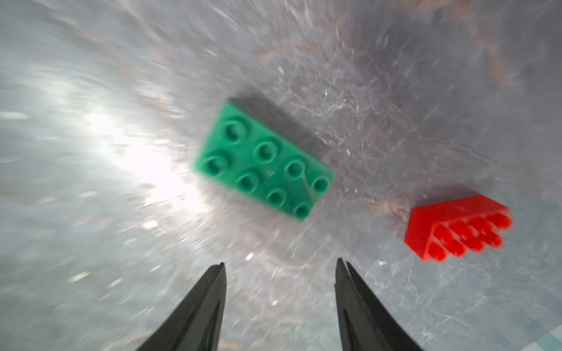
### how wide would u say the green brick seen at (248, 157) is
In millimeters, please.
roughly 30mm

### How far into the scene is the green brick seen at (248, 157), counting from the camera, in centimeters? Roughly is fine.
roughly 9cm

